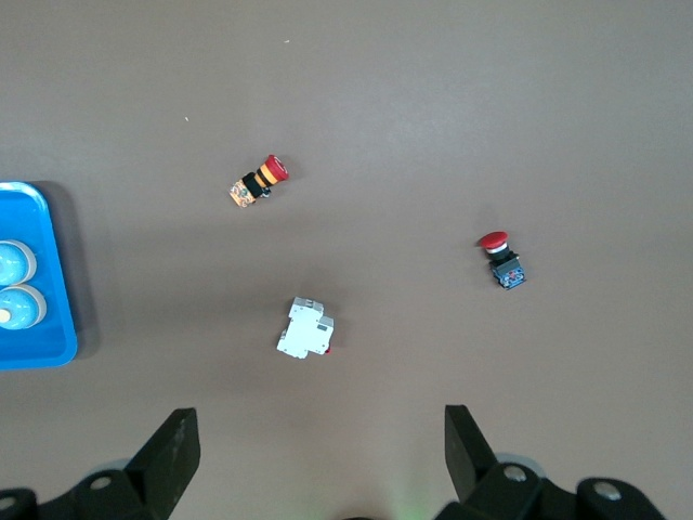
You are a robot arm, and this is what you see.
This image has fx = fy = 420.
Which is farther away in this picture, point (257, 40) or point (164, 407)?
point (164, 407)
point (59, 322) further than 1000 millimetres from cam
No.
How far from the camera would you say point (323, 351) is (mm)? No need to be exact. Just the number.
600
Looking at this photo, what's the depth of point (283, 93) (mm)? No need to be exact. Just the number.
554
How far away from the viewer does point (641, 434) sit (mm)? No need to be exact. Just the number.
681
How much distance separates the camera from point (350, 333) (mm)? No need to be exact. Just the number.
633
